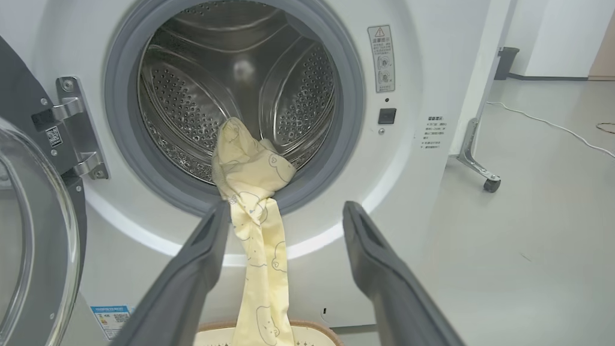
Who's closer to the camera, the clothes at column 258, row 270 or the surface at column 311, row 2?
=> the surface at column 311, row 2
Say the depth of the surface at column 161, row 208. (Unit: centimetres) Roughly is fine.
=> 43 centimetres
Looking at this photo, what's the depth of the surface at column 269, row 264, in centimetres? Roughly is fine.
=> 47 centimetres
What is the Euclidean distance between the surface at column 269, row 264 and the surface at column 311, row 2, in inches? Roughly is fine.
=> 15 inches
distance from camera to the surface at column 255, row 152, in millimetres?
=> 515 millimetres
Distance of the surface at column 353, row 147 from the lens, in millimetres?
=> 432 millimetres
